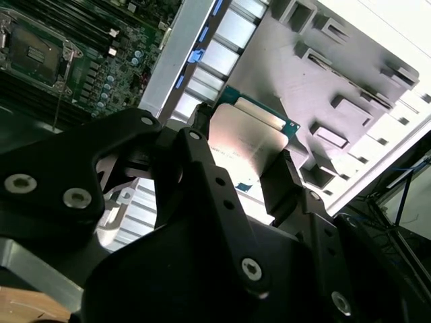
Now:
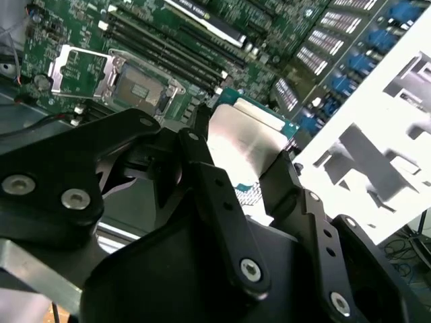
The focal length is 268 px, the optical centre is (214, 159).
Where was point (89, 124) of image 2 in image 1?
on the gripper
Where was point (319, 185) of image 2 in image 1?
hidden
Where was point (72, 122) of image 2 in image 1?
out of view
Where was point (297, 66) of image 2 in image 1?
hidden
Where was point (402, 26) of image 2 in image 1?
out of view
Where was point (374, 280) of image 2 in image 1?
on the gripper
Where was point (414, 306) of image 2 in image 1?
on the gripper
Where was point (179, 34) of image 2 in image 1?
out of view
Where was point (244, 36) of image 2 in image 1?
out of view
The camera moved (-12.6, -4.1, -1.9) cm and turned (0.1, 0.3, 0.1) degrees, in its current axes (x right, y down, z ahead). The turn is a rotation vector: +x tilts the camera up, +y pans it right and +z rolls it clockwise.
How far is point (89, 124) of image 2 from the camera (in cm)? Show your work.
In image 1: it moves with the camera, so can't triangulate
Depth by eye ≈ 9.4 cm
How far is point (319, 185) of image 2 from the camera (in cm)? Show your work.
In image 1: hidden, so can't triangulate
Depth by eye ≈ 45.7 cm
